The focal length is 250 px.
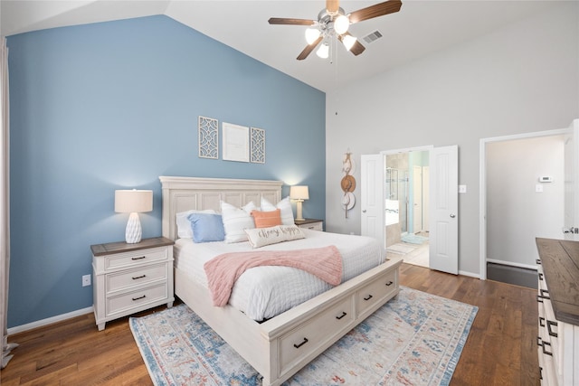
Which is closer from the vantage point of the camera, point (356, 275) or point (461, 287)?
point (356, 275)

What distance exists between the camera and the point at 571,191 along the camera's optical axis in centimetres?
255

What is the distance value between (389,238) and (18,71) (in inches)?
240

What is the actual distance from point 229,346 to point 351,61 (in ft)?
14.4

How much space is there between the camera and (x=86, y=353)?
1.95 metres

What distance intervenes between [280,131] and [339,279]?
313cm

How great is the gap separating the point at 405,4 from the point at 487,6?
1.02 meters

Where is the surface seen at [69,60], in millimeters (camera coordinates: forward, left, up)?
(2445, 2198, 1327)

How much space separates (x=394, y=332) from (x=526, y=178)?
375 cm

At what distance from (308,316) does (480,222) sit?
328 centimetres

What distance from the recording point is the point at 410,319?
7.86 feet

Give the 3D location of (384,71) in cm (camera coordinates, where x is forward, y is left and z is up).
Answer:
(451, -176, 223)

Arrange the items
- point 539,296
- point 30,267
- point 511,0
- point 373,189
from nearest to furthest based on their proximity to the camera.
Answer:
point 539,296 < point 30,267 < point 511,0 < point 373,189

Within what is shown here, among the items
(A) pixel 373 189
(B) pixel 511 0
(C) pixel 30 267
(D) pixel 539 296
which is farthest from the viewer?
(A) pixel 373 189

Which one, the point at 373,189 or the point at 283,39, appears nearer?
the point at 283,39

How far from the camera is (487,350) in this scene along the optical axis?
1.95 m

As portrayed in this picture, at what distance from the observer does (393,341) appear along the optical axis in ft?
6.76

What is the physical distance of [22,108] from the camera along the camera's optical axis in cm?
222

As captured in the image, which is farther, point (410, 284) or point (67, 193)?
point (410, 284)

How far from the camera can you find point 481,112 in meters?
3.54

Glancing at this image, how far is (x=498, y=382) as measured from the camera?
1628mm

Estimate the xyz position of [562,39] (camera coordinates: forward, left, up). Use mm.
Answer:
(2969, -3305, 1863)

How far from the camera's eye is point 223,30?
11.0 feet
